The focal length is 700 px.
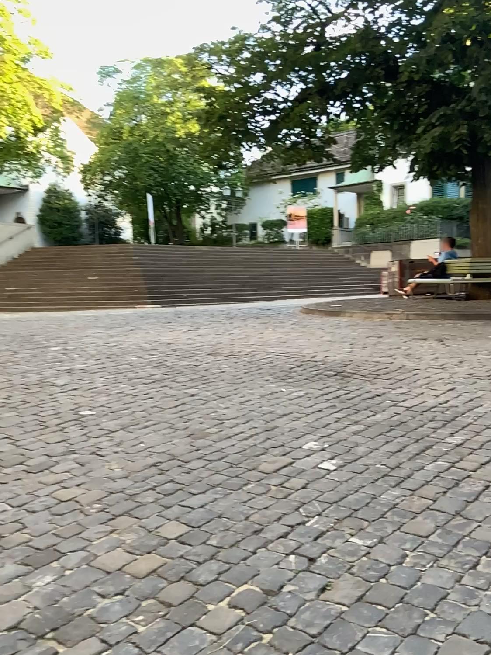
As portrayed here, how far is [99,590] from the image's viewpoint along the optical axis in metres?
2.59

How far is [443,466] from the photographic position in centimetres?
376

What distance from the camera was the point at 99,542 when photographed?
2996 mm

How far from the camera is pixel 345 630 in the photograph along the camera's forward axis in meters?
2.25

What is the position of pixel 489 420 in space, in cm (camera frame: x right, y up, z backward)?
(164, -63, -463)

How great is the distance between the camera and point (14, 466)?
4.02 meters

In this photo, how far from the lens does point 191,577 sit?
8.70ft

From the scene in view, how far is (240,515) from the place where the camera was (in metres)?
3.21

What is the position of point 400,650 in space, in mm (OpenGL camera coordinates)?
(483, -1005, -2124)

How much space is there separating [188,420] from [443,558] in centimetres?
249

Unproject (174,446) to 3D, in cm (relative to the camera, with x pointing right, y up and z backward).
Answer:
(-43, -74, -429)

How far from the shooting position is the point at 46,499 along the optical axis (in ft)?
11.5

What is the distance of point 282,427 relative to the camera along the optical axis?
4635 mm
